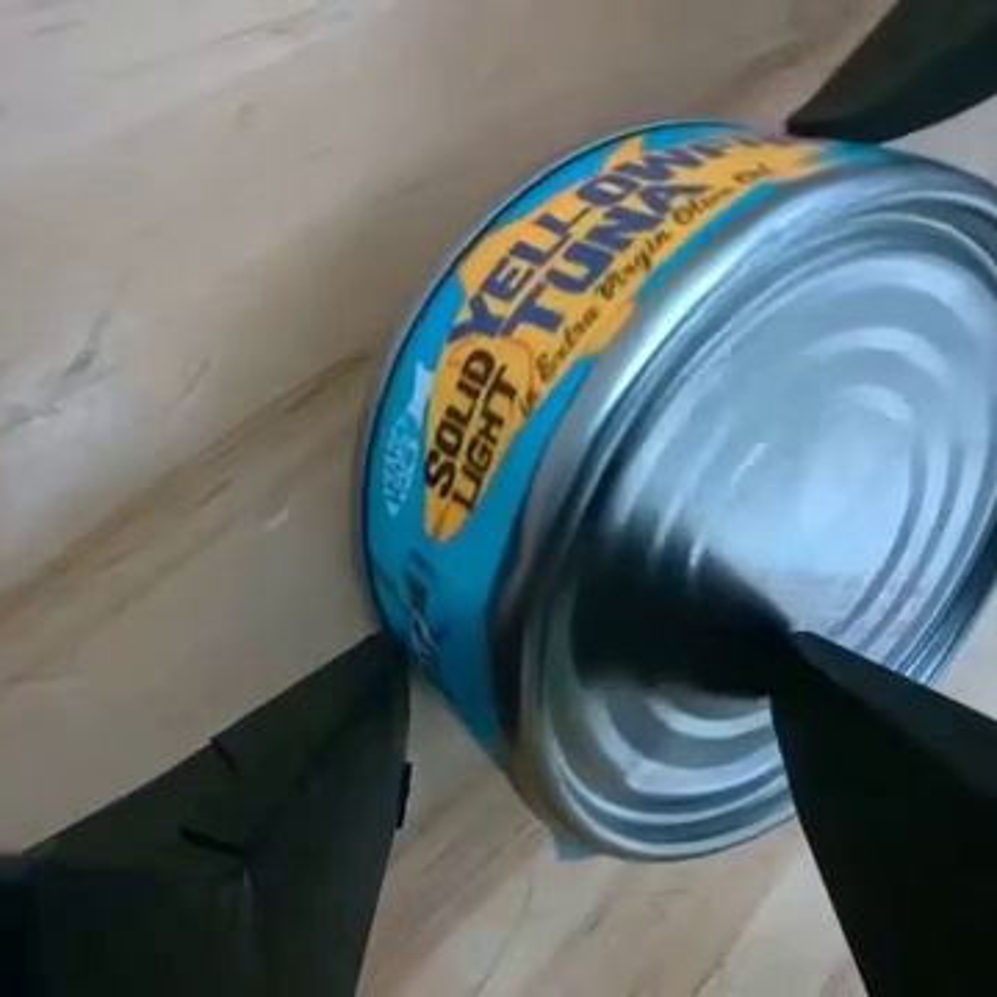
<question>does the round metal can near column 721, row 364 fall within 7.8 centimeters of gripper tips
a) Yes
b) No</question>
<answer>a</answer>
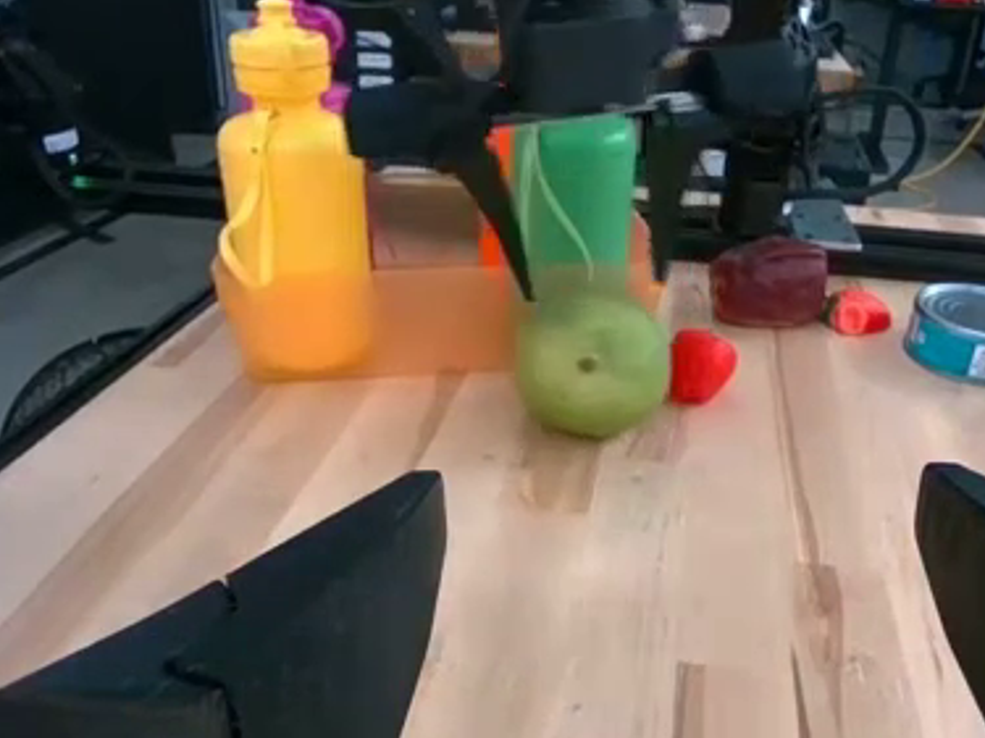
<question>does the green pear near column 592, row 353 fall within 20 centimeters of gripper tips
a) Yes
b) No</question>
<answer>b</answer>
